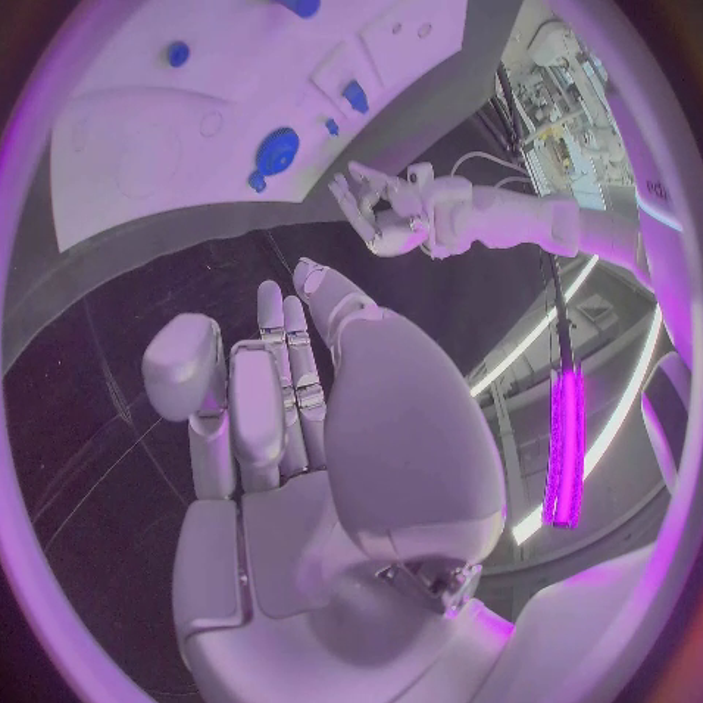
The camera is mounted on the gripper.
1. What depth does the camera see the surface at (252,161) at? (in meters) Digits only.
0.184
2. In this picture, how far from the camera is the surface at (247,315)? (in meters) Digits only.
0.742
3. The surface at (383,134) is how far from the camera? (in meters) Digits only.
0.327
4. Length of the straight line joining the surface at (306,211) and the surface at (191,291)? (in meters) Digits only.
0.507
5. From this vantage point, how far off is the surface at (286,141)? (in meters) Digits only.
0.181
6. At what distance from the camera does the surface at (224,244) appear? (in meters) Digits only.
0.669
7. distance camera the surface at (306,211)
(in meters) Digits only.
0.411
